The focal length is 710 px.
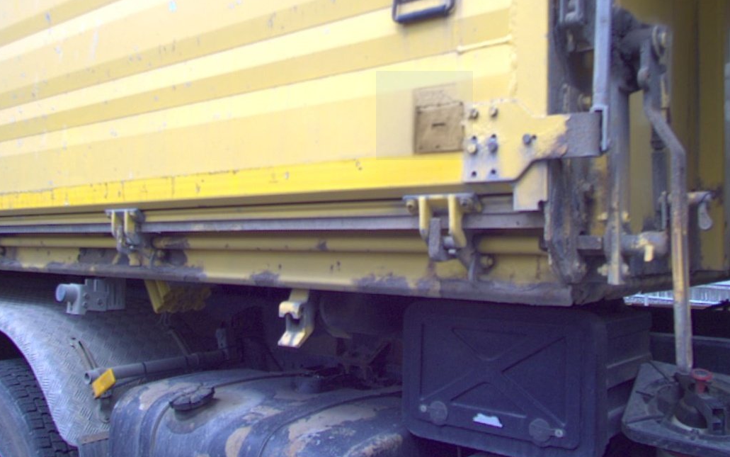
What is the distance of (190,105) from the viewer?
1850 millimetres

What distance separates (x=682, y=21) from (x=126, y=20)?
45.1 inches

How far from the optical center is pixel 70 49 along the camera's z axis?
1667 millimetres

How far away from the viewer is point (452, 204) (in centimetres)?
134

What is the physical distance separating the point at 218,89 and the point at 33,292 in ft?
4.51

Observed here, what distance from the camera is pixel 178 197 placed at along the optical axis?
5.28ft

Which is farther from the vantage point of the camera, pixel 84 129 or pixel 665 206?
pixel 84 129

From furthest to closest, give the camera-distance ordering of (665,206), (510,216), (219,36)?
(219,36) → (510,216) → (665,206)

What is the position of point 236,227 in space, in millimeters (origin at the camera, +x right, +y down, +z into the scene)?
(-288, -3, 1561)

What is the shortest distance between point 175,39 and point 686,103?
1069 mm

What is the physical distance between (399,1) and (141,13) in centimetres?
62

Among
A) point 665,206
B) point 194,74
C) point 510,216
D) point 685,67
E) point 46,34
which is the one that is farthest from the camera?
point 194,74

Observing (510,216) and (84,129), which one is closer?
(510,216)

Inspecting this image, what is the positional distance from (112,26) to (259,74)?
0.41m

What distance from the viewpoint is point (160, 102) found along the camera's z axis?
1.89 metres

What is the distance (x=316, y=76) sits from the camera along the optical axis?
178 cm

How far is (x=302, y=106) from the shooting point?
179 centimetres

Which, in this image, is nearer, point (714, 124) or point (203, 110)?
point (714, 124)

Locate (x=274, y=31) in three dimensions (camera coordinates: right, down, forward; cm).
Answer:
(-20, -41, 151)

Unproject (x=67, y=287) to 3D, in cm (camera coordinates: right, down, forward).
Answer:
(-121, 23, 281)

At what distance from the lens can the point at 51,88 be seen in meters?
1.72

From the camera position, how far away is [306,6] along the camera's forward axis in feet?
4.82

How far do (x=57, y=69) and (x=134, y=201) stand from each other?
1.31 feet
